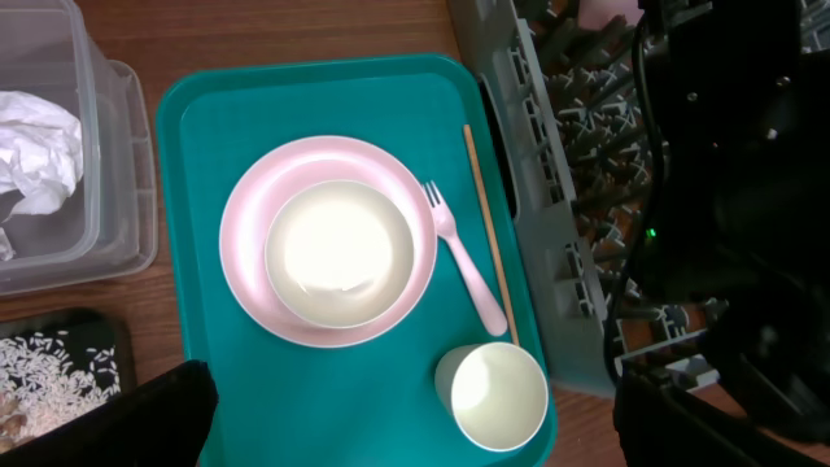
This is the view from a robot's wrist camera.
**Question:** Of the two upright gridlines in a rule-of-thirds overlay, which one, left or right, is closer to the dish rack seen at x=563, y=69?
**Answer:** Right.

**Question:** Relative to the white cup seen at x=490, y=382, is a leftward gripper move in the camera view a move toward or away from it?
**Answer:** Away from.

